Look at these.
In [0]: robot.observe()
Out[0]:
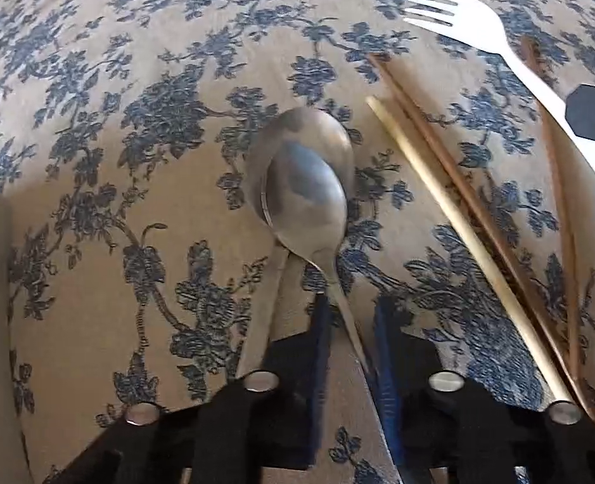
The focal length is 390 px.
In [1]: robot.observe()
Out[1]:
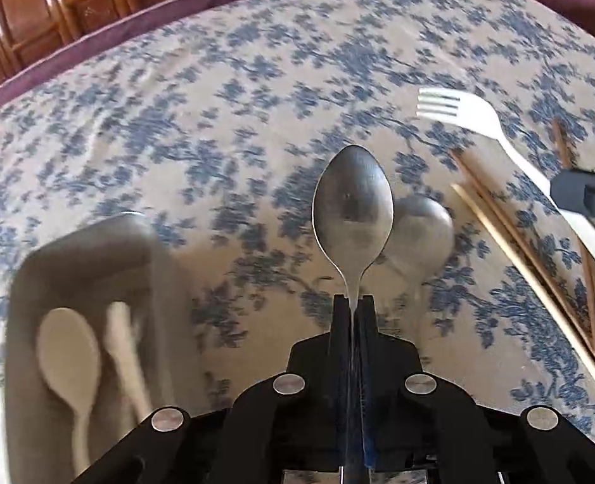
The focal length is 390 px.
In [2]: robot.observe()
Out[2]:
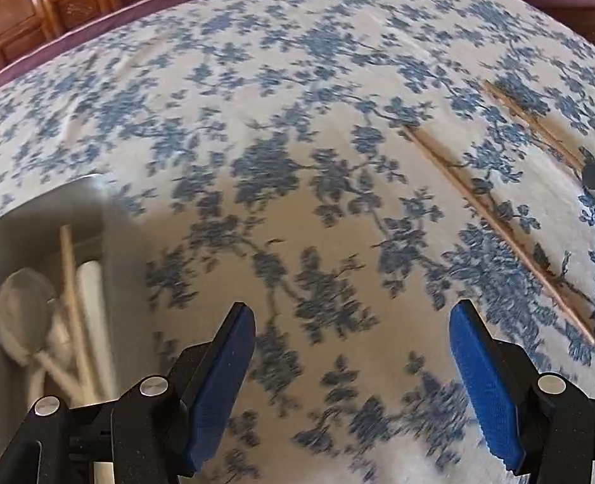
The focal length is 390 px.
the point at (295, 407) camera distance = 0.179 m
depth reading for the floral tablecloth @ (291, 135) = 0.293 m
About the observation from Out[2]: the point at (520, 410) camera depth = 0.063 m
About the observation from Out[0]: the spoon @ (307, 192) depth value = 0.141 m
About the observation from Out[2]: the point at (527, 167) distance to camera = 0.240 m
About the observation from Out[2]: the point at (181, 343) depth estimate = 0.208 m
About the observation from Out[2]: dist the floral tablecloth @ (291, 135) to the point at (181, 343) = 0.174 m
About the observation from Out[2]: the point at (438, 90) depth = 0.302 m
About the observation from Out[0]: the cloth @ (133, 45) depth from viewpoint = 0.217 m
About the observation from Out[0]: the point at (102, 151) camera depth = 0.176 m
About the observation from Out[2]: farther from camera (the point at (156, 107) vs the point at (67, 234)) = the point at (156, 107)
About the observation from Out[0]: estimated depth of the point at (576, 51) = 0.190 m
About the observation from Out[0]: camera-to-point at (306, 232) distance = 0.141 m
